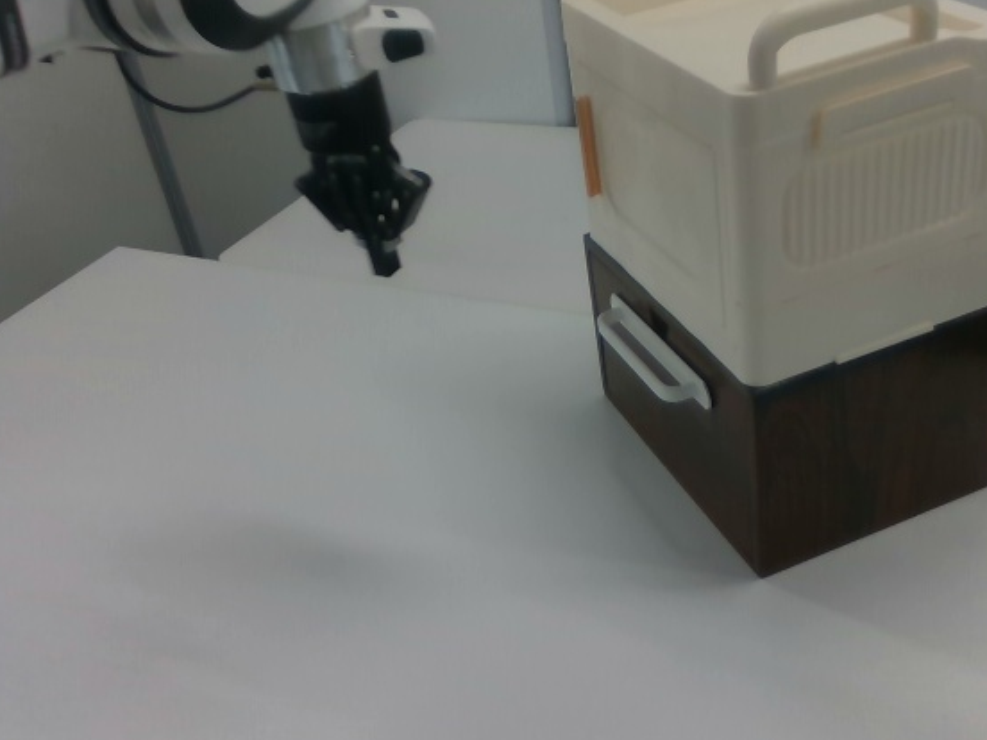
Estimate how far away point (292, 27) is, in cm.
80.8
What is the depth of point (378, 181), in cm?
89.0
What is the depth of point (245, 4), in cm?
71.8
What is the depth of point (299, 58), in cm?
81.1
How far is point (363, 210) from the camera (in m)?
0.91
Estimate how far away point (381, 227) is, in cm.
92.0
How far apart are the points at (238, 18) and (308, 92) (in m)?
0.12
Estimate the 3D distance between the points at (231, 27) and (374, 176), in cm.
19.3
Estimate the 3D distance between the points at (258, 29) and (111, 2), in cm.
10.1
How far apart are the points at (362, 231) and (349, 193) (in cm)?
3.7
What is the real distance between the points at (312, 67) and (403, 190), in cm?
12.1
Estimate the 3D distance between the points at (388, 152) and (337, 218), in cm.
9.0
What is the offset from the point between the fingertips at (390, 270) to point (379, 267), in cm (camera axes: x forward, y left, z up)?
-1.0, 0.8, 0.2
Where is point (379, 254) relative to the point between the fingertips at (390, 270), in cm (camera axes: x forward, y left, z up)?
-2.2, 0.6, 1.2
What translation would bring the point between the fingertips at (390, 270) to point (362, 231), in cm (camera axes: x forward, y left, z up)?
-3.0, 2.0, 3.1
